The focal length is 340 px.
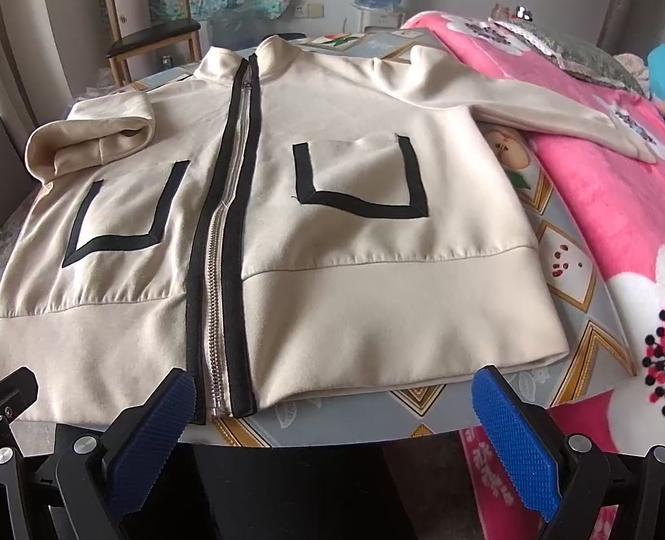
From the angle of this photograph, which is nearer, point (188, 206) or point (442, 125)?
point (188, 206)

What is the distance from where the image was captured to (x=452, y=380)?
0.20 m

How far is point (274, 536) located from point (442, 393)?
162 millimetres

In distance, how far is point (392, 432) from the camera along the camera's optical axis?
185 mm

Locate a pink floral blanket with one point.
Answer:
(660,258)

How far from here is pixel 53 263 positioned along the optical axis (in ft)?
0.79

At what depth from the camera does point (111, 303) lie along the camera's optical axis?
0.21 m

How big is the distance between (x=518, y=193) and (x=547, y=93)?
0.30 metres

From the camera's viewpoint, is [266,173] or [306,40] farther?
[306,40]

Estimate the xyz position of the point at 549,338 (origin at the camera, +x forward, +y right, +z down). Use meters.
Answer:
(0.189, 0.142, 0.045)

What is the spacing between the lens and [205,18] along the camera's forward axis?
1.43 metres

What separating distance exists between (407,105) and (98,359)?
41.4cm

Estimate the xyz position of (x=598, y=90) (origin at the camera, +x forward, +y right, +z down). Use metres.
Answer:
(0.577, 0.670, -0.459)

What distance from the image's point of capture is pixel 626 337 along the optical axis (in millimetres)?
226

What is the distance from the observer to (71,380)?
7.12 inches

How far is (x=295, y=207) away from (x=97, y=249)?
176 millimetres

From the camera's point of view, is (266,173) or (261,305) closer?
(261,305)

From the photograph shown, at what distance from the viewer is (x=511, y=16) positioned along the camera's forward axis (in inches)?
32.88
